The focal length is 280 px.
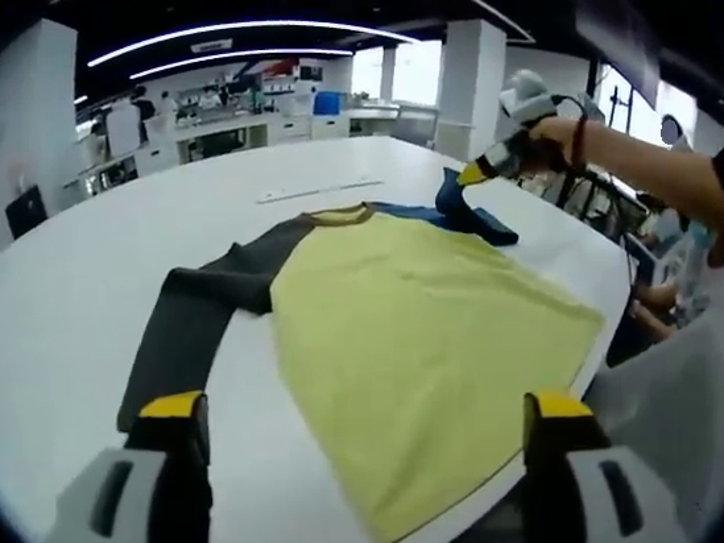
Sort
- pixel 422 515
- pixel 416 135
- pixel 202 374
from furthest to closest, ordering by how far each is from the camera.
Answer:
pixel 416 135 > pixel 202 374 > pixel 422 515

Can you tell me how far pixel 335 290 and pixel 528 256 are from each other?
1.072 feet

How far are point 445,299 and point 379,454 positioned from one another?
0.189 metres

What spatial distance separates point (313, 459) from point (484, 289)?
0.896 feet

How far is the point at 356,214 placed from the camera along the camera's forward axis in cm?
46.8

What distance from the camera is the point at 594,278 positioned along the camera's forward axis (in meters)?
0.370

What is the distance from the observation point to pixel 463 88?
351.6 centimetres

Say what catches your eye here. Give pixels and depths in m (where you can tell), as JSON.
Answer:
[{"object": "white table", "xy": [46, 327]}, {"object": "yellow long-sleeved shirt", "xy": [423, 334], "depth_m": 0.264}, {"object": "dark grey sleeve", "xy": [186, 334], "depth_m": 0.243}]

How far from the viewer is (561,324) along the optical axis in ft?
0.912

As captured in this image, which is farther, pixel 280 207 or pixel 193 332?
pixel 280 207

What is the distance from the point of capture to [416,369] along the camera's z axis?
23.0cm

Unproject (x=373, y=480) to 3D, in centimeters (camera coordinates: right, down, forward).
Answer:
(0.8, 14.2, 15.1)

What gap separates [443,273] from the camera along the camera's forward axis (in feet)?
1.130

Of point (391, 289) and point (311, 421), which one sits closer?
point (311, 421)

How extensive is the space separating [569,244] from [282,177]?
0.684 m

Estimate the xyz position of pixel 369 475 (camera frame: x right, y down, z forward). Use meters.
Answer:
(0.005, 0.139, 0.154)

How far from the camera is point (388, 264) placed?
35.4 centimetres

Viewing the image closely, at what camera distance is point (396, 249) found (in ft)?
1.256
